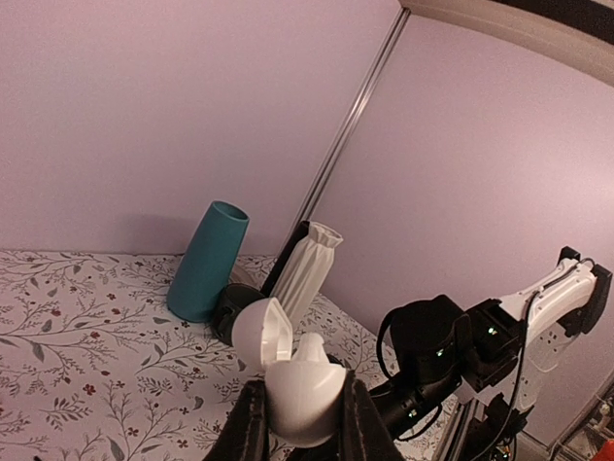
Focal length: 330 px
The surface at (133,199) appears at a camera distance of 61.1 cm.
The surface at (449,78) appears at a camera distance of 83.2 cm.
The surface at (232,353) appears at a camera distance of 54.2 cm.
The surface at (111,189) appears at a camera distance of 56.1 cm.
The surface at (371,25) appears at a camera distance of 85.5 cm.
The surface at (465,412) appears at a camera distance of 66.0 cm.
